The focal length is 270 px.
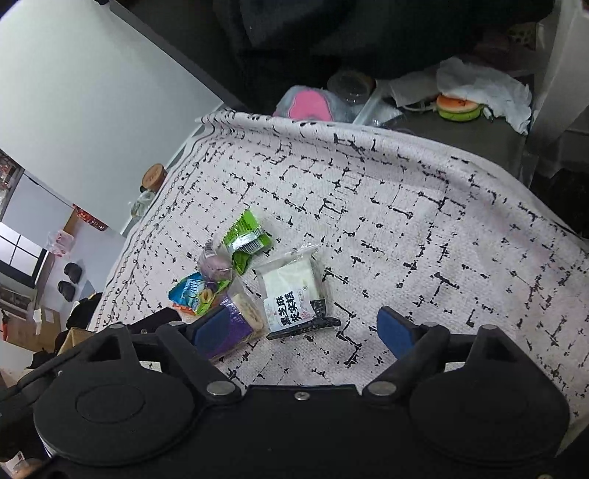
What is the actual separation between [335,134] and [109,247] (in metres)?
1.619

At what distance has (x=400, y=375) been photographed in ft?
0.200

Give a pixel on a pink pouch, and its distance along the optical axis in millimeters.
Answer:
[309, 102], 293 millimeters

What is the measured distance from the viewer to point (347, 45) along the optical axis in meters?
0.225

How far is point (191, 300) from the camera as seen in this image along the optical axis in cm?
25.2

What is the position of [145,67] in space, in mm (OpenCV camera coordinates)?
(-730, -816, 933)

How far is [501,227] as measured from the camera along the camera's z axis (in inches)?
6.88

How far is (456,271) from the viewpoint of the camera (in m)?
0.192

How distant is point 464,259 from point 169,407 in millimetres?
213

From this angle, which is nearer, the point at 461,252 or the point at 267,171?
the point at 461,252

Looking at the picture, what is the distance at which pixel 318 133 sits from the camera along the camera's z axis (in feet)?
0.826

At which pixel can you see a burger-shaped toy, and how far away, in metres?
(457,107), 0.264 metres

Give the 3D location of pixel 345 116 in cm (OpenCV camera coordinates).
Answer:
(5.3, -15.1, 30.5)

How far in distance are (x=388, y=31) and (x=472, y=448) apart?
0.971 feet

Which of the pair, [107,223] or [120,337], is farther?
[107,223]

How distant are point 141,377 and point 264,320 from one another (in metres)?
0.211

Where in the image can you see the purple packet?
(235, 320)

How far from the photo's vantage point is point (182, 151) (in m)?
1.298

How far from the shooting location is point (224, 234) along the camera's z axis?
0.314m

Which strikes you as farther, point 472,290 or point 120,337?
point 472,290

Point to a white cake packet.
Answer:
[291,287]
